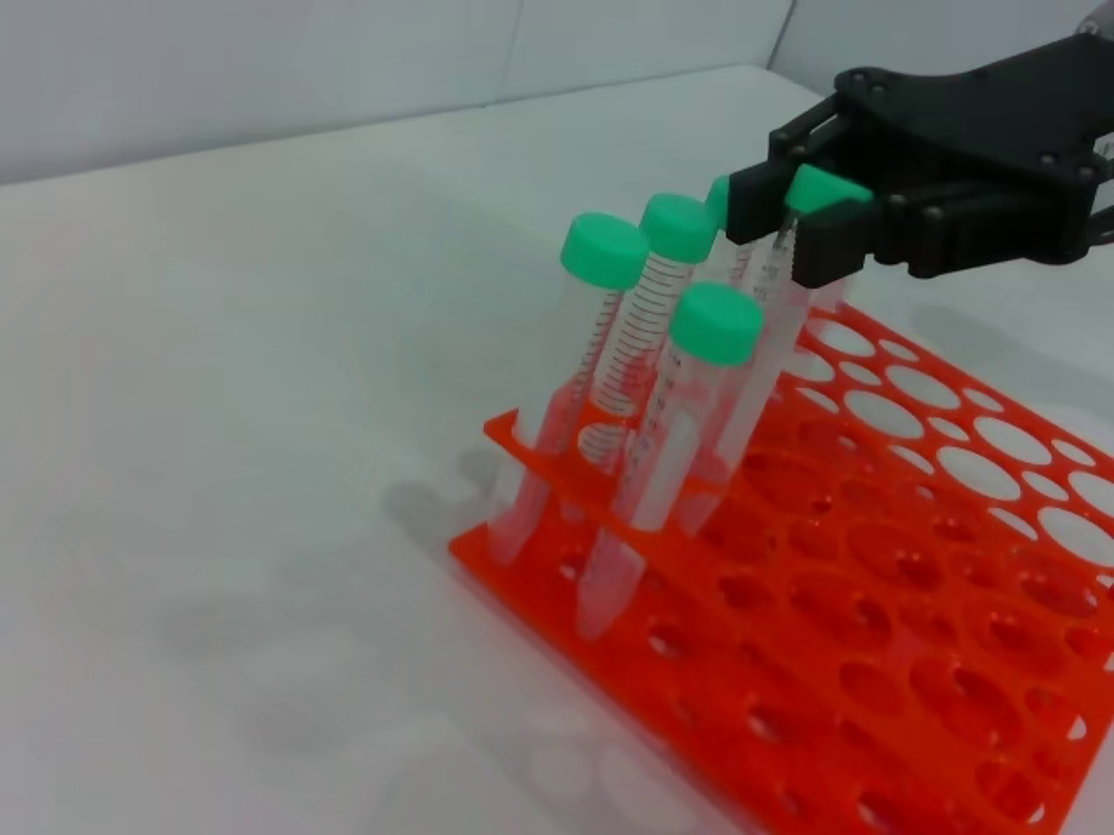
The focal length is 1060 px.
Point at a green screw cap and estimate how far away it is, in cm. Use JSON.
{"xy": [604, 253], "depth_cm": 25.3}
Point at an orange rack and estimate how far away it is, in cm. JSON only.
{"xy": [872, 653], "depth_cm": 26.4}
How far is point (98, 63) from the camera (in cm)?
43.4
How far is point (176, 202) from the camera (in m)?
0.446
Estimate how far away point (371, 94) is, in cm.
56.8
